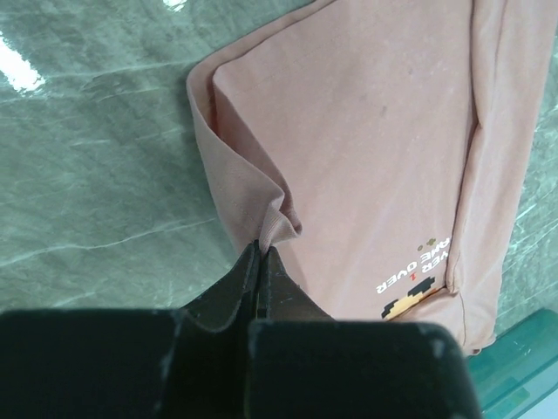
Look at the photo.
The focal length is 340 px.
- depth of the point at (44, 197)
- 19.1 centimeters
- Estimate how far from the lens the point at (185, 99) is.
- 19.5 centimeters
- What is the distance between the point at (386, 250) and the point at (185, 99), measured point to point?
- 24.8 centimeters
